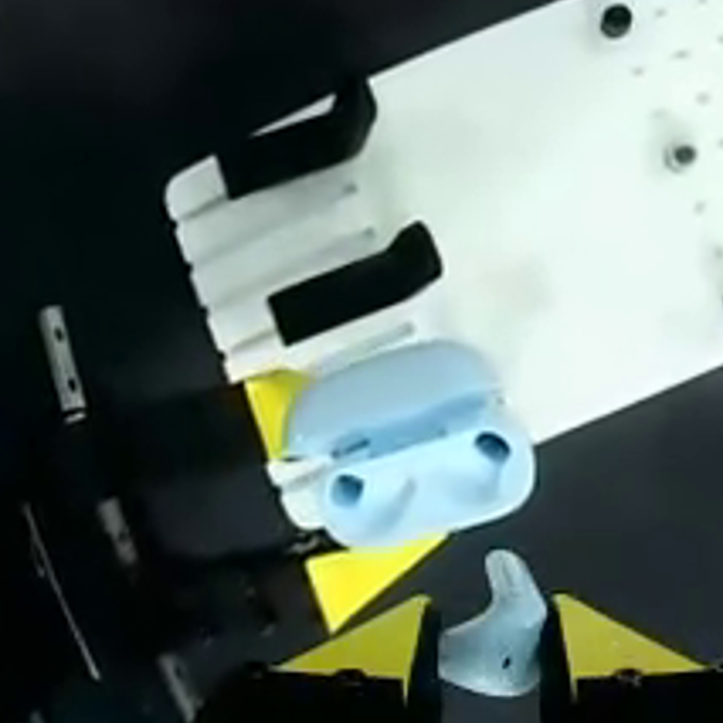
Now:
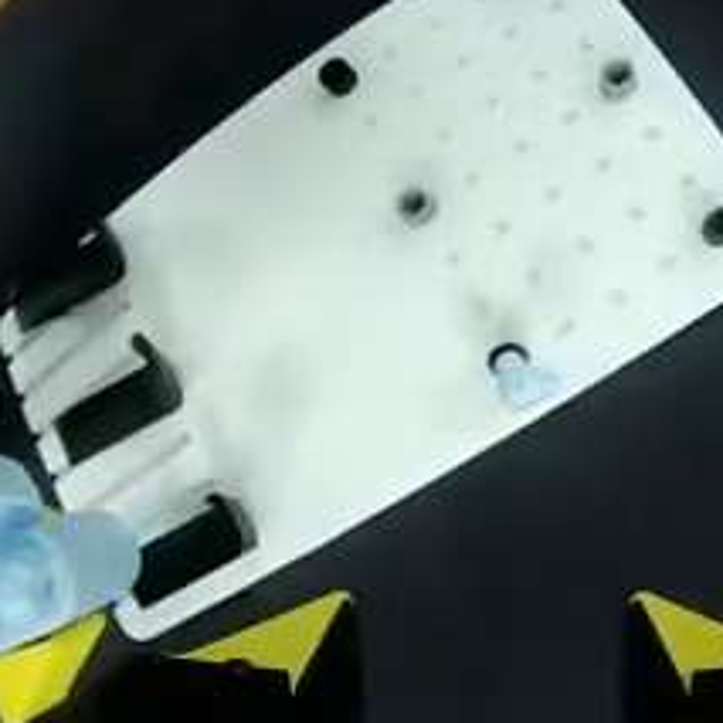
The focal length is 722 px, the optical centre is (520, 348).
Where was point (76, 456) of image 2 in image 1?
[292, 335]
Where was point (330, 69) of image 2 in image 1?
[613, 13]
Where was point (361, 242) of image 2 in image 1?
[622, 175]
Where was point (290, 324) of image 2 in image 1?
[541, 237]
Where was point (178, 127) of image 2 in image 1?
[421, 23]
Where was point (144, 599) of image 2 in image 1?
hidden
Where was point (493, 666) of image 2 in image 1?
[673, 561]
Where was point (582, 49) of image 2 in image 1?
out of view
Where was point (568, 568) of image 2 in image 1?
out of view
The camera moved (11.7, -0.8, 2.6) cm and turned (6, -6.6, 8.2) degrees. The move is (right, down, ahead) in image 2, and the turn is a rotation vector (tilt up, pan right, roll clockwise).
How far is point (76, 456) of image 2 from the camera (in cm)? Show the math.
In image 1: (292, 335)
Lens distortion: too large to triangulate
Depth ~ 23.3 cm
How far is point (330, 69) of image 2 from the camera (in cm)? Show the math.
In image 1: (613, 13)
Lens distortion: too large to triangulate
Depth ~ 23.6 cm
